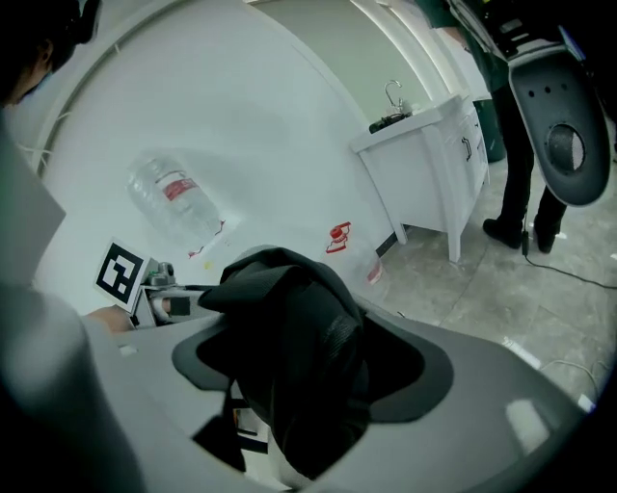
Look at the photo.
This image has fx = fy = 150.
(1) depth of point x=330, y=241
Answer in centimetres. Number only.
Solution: 82.4
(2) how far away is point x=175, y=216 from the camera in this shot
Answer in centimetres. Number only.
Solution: 49.6
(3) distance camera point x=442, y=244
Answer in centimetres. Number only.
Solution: 80.7
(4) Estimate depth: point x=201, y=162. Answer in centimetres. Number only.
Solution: 58.5
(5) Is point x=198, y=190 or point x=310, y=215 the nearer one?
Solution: point x=198, y=190
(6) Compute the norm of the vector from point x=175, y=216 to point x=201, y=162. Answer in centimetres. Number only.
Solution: 31.0
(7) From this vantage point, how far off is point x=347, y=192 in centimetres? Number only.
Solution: 85.3
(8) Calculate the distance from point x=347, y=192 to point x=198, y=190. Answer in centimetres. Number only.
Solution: 79.8
